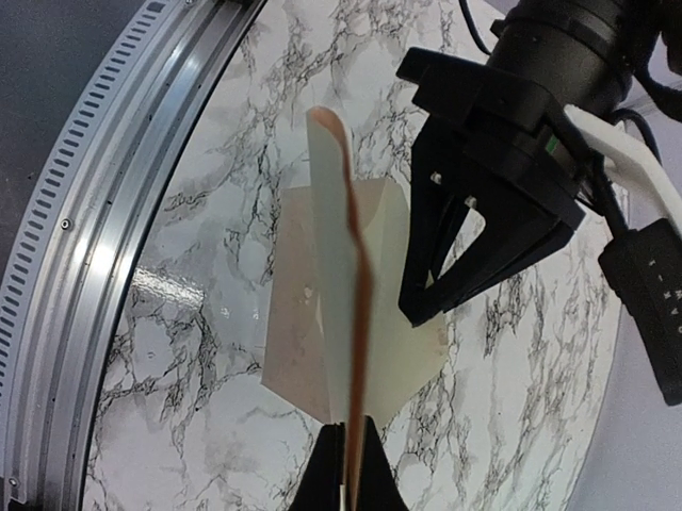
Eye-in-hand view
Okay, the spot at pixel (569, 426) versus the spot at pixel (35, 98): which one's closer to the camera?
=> The spot at pixel (35, 98).
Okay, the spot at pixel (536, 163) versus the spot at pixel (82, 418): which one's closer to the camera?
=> The spot at pixel (536, 163).
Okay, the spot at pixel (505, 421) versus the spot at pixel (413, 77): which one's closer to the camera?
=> The spot at pixel (413, 77).
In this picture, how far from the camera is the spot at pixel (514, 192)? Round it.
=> It's roughly 4 in from the lens.
